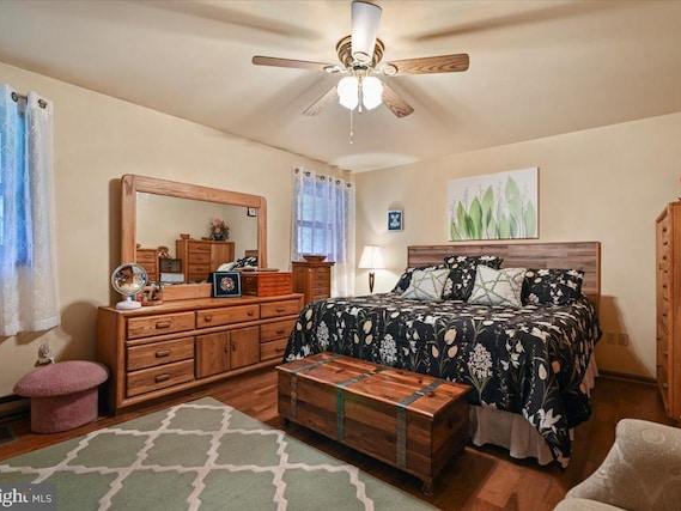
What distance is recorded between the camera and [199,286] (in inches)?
134

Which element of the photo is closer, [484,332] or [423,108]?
[484,332]

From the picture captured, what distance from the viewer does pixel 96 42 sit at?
2.22 meters

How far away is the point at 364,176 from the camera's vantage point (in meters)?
5.14

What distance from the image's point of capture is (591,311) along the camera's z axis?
2.97 m

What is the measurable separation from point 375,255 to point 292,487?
3.30 metres

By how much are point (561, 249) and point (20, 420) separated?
472cm

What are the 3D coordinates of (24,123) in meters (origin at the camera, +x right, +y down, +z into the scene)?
(-2.17, -0.91, 2.52)

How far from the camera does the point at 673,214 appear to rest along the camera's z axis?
2.21 m

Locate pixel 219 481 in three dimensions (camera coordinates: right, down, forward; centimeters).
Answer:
(-60, 114, 179)

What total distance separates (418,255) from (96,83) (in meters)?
3.61

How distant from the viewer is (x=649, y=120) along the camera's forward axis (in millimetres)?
3038

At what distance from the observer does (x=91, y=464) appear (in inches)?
76.8

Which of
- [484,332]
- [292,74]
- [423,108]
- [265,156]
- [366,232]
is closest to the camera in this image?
[484,332]

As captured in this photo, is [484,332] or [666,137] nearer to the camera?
[484,332]

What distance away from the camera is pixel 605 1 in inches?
66.7

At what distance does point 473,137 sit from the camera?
3.59 metres

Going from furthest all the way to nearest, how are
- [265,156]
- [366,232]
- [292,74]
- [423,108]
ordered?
[366,232] > [265,156] > [423,108] > [292,74]

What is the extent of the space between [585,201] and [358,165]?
109 inches

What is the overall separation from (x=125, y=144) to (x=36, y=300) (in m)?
1.40

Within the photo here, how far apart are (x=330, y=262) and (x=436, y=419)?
2.93 m

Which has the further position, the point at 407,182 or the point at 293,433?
the point at 407,182

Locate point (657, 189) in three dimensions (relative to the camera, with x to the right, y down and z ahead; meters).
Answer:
(2.84, -0.59, 2.99)
